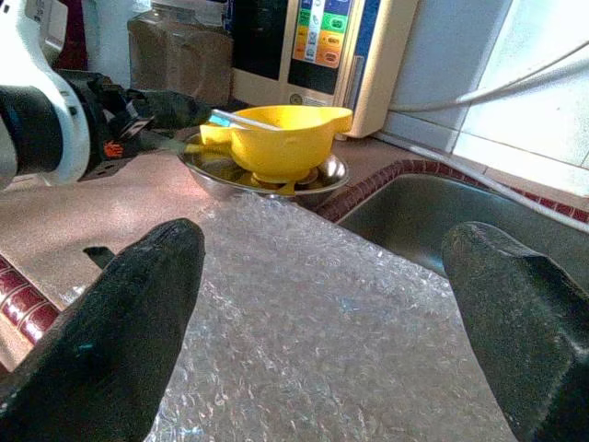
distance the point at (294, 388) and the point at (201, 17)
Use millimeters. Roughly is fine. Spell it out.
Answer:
four hundred fifty-four millimetres
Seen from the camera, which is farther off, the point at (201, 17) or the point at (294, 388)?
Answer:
the point at (201, 17)
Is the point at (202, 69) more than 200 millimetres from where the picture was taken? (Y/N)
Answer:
Y
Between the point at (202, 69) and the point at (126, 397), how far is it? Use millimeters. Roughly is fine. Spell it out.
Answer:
four hundred eighty-one millimetres
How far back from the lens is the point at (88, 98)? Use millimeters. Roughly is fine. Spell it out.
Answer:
two hundred millimetres
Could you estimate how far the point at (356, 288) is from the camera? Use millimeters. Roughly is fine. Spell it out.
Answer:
one hundred ninety-three millimetres
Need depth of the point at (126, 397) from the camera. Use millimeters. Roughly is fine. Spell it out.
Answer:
sixty-two millimetres
